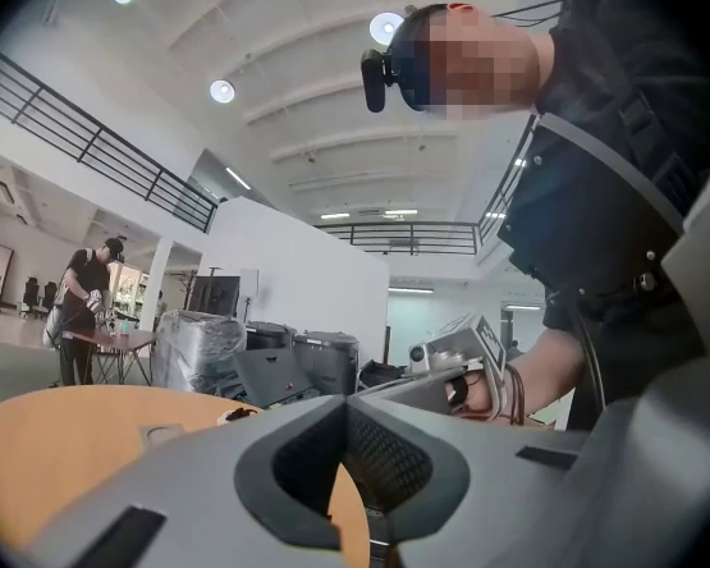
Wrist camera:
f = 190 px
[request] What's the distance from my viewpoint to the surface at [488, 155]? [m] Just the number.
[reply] 3.88
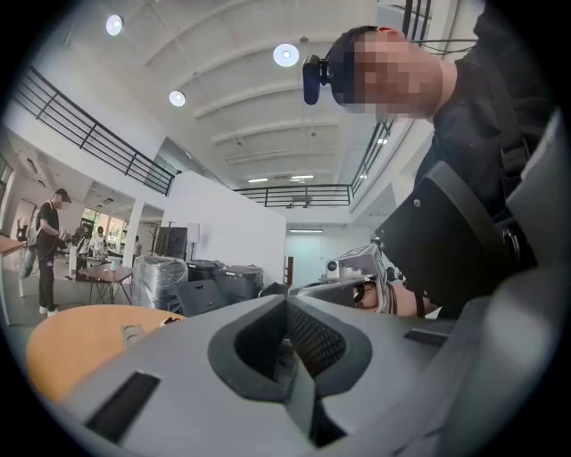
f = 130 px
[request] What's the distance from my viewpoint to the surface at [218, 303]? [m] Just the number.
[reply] 1.22
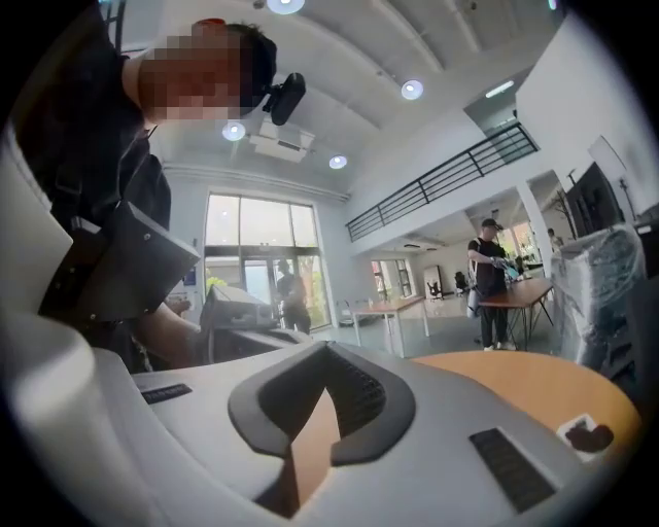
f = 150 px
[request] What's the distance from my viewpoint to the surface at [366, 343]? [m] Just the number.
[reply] 3.09
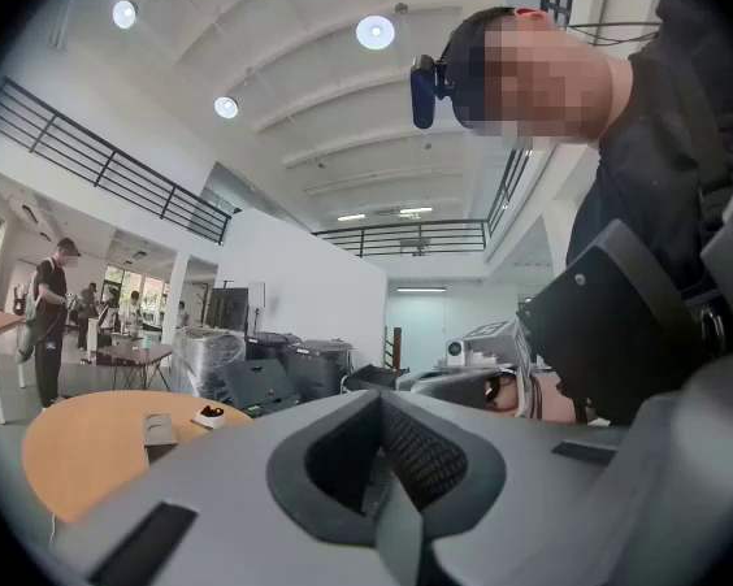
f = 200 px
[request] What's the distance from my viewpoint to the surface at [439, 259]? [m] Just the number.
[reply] 3.87
